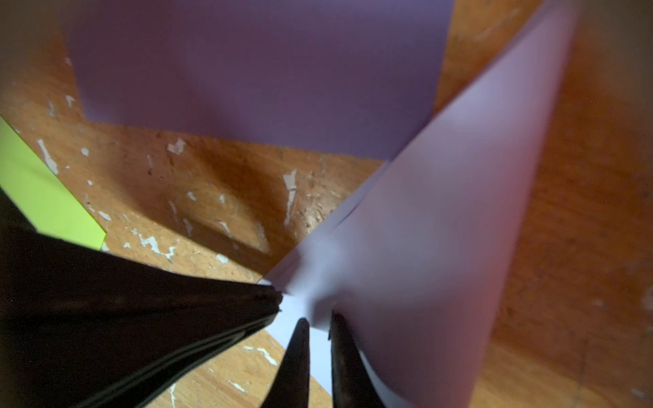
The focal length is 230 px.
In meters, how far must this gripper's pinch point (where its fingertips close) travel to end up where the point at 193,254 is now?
0.072

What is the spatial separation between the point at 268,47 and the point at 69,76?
0.345ft

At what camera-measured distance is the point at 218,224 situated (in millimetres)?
102

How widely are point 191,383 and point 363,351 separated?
148mm

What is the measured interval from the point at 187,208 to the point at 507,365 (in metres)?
0.138

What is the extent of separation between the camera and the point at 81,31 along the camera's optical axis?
0.306 ft

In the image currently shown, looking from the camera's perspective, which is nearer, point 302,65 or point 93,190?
point 302,65

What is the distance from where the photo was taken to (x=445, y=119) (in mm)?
61

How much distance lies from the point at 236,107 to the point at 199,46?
22 millimetres

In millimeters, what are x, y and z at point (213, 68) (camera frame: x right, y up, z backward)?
(-37, 42, -79)

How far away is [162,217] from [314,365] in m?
0.100

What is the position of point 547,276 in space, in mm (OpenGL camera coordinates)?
(65, -21, -65)

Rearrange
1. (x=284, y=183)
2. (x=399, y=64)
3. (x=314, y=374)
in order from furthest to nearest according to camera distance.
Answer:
1. (x=314, y=374)
2. (x=284, y=183)
3. (x=399, y=64)

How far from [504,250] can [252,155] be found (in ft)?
0.280

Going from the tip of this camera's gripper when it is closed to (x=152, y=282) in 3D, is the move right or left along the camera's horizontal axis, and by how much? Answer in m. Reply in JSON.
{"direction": "left", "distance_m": 0.047}

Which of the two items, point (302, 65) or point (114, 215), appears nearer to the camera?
point (302, 65)

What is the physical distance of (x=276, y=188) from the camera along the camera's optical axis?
0.282 feet

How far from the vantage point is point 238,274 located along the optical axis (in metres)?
0.109

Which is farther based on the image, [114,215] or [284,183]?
[114,215]

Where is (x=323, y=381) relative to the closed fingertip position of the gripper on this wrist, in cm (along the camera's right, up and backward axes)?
(0.1, -3.1, -1.5)

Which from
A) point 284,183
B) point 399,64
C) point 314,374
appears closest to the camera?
point 399,64

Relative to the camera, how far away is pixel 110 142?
0.359 ft

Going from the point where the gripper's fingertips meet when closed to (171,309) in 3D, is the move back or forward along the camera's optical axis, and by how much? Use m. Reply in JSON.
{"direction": "back", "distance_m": 0.032}

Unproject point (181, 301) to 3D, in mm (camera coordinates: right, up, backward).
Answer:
(-39, -27, -65)

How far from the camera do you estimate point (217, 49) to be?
0.076m

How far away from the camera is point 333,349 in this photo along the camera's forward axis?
0.081 metres

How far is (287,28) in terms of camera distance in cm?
6.7
